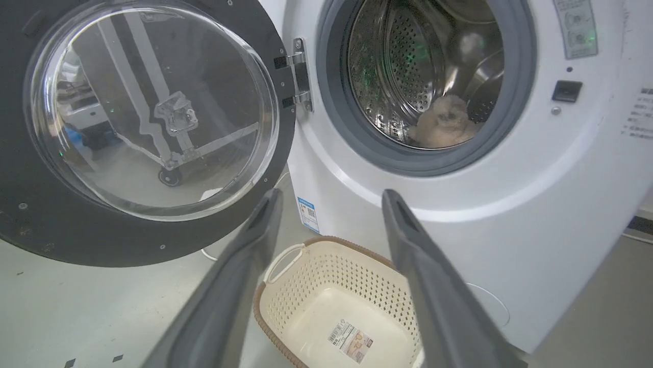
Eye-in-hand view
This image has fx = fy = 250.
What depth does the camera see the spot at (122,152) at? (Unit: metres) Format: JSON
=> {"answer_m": 0.354}
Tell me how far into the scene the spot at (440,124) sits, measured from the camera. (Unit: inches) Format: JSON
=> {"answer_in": 20.3}
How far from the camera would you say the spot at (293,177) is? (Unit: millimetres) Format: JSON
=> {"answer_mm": 697}
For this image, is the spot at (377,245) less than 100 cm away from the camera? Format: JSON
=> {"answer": true}
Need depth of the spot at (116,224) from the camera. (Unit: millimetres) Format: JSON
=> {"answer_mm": 347}
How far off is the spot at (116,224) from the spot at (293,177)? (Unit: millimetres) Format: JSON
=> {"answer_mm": 415}
